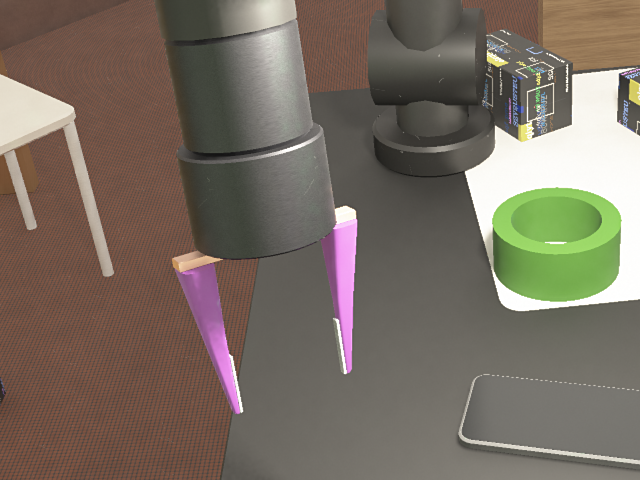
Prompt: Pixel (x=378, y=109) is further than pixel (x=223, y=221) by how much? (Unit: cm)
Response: 65.8 centimetres behind.

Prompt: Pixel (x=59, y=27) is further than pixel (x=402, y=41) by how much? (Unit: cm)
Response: 326.8 centimetres behind.

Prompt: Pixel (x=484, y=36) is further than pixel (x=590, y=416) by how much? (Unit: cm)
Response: 32.9 centimetres behind.

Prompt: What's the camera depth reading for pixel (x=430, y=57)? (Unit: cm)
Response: About 103.2 centimetres from the camera.

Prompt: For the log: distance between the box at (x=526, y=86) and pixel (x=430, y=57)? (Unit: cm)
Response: They're about 12.5 centimetres apart.

